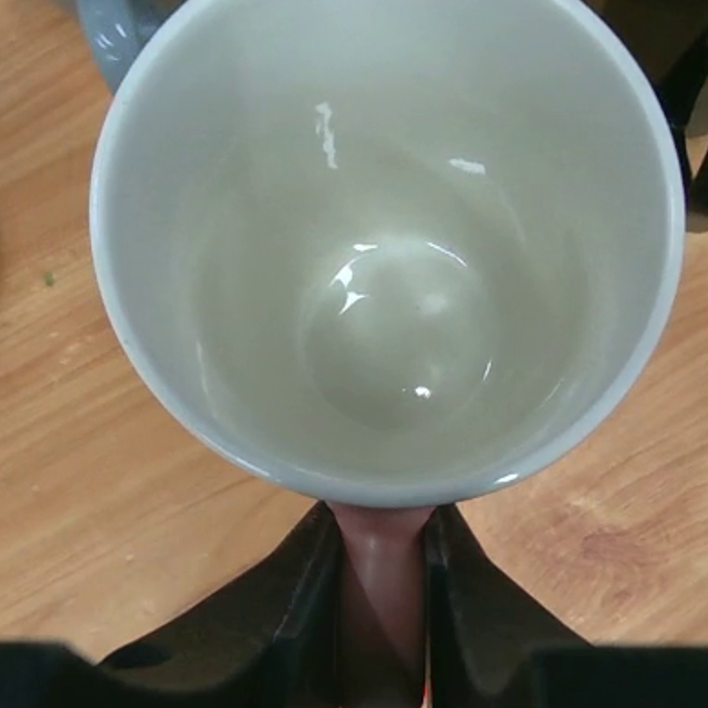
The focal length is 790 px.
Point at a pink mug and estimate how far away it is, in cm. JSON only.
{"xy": [385, 197], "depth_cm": 14.5}
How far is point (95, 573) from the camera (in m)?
0.250
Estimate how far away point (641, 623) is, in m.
0.256
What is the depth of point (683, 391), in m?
0.260
